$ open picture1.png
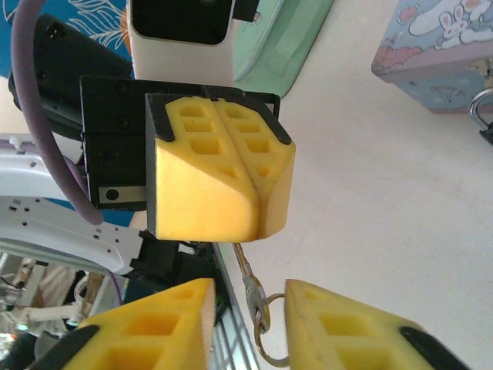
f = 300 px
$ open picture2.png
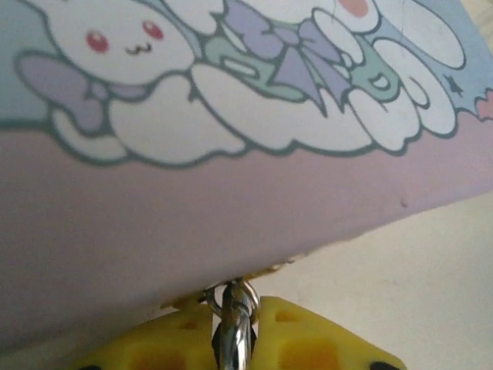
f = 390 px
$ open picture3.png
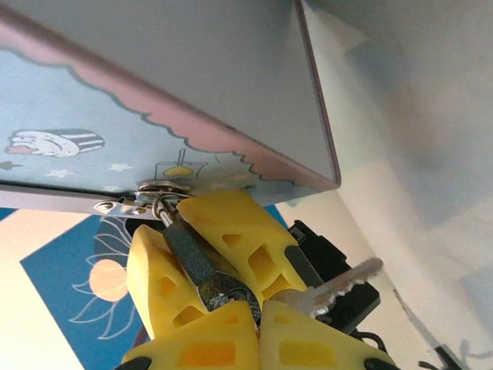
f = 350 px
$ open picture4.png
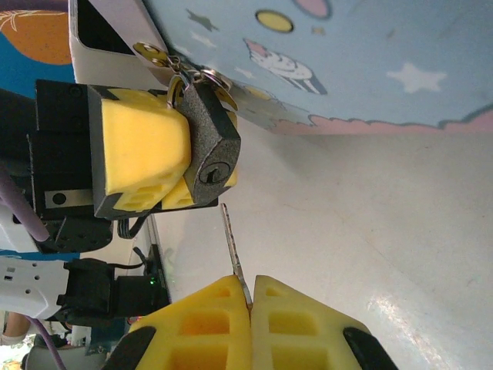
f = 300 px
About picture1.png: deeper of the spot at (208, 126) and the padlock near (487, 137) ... the padlock near (487, 137)
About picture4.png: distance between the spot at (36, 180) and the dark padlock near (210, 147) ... 106 millimeters
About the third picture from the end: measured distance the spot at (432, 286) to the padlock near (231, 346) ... 144 millimeters
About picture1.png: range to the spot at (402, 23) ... 228 millimeters
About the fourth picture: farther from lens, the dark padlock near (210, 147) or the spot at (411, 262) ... the spot at (411, 262)
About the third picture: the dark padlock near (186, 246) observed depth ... 101 millimeters
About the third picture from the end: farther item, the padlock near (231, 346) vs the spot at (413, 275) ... the spot at (413, 275)
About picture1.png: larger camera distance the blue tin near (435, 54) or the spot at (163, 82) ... the blue tin near (435, 54)
